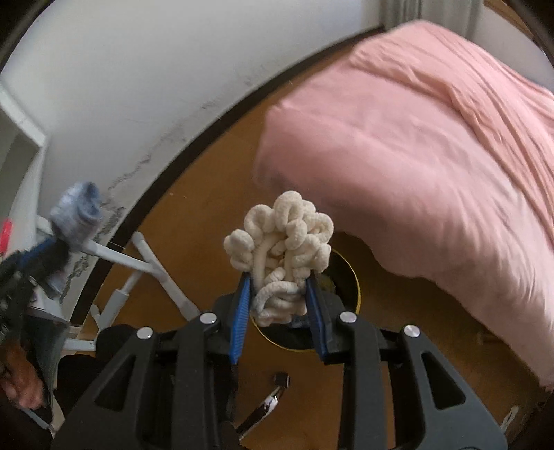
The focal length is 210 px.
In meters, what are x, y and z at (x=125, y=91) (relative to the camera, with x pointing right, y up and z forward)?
(-0.551, 0.492, 0.497)

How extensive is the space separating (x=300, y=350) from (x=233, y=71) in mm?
1129

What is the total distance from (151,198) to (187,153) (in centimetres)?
27.4

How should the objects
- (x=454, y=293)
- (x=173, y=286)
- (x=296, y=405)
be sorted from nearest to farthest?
1. (x=454, y=293)
2. (x=296, y=405)
3. (x=173, y=286)

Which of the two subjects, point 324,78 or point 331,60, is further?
point 331,60

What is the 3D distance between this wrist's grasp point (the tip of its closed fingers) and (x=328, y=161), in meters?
0.248

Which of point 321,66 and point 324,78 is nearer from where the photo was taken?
point 324,78

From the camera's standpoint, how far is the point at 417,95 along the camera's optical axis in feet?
1.231

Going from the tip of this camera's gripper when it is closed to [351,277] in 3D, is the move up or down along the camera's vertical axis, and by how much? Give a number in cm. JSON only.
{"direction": "down", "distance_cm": 7.2}

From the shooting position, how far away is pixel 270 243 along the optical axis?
4.44 inches

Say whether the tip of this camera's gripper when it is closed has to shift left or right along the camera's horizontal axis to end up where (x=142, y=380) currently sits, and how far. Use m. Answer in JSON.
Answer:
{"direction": "left", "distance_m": 0.041}

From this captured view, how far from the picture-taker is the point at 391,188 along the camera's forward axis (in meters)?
0.279

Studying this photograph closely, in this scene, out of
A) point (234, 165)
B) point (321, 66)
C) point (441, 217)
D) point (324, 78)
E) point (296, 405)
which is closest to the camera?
point (441, 217)

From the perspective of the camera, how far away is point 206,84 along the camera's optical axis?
0.759 metres

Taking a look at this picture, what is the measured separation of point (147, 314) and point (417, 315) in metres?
1.030

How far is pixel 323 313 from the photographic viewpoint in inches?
3.11

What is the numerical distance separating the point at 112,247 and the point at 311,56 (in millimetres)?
1675

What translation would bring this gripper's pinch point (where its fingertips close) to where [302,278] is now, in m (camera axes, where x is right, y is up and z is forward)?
(0.012, 0.010, -0.022)

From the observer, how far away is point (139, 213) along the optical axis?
2.835 ft

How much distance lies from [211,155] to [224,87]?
0.353m

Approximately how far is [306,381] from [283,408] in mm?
136

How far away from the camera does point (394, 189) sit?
27.7 centimetres

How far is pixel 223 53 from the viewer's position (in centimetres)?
69.5

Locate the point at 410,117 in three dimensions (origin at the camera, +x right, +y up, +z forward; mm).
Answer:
(284, 236, 347)

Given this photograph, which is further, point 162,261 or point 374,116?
point 162,261

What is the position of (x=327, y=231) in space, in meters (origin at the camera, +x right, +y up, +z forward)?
(0.025, -0.002, 0.109)

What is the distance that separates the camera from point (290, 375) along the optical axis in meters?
0.563
